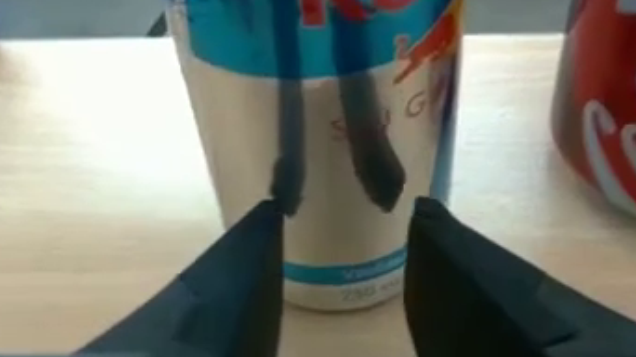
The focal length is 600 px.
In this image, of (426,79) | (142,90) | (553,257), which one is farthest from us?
(142,90)

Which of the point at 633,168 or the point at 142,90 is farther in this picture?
the point at 142,90

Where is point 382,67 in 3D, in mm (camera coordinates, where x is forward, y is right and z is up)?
(86, 9, 16)

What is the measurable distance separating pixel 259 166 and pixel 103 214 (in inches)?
3.15

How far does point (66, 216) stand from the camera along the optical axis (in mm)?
164

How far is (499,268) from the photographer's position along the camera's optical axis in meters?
0.080

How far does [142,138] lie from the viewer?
0.605ft

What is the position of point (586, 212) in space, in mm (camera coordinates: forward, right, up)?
(147, 64, -8)

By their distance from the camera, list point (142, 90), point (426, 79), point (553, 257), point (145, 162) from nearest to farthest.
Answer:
point (426, 79) < point (553, 257) < point (145, 162) < point (142, 90)

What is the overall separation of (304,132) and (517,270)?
0.036 metres

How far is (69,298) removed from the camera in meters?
0.145

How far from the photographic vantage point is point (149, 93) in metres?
0.201

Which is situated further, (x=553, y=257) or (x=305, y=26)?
(x=553, y=257)

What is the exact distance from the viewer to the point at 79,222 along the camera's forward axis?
0.162m

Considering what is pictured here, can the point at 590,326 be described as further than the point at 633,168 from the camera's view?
No

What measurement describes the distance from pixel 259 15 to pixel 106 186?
109 millimetres

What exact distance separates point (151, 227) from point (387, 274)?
0.220 feet

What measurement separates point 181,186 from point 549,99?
0.362 feet

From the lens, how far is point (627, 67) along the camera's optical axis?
117 mm

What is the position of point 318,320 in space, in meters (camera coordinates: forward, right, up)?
(0.135, 0.000, -0.031)

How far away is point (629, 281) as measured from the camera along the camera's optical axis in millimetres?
134

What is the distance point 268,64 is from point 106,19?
237.1cm

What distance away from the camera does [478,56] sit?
7.74 inches
